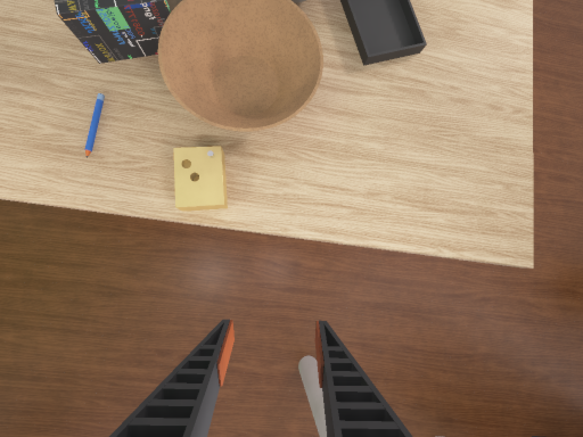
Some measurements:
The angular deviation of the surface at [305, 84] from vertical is 38°.
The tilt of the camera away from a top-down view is 10°.
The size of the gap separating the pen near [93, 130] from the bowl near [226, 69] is 12.8 centimeters.
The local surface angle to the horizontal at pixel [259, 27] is 50°.
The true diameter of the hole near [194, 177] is 1.4 centimeters.
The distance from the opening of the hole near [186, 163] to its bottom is 1.1 centimeters.
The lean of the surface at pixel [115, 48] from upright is 0°.
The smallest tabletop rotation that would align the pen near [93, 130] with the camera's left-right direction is 83°.
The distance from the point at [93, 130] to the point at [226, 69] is 22.8 centimeters.
